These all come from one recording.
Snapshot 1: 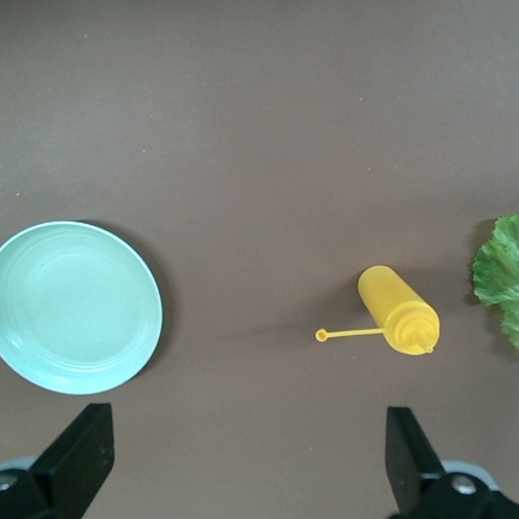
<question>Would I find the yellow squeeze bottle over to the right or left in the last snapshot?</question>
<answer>right</answer>
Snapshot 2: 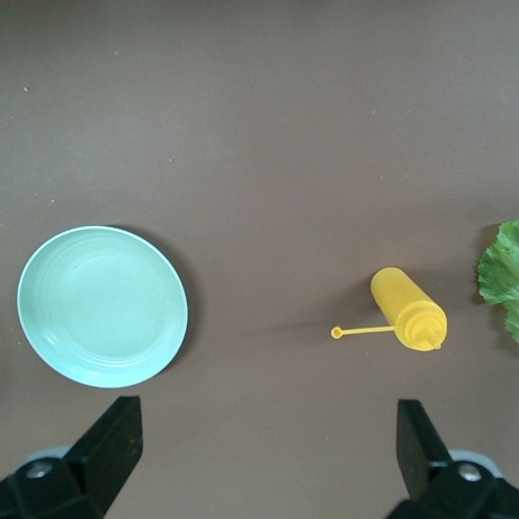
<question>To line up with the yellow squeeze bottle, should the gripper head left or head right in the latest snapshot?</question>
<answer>right</answer>
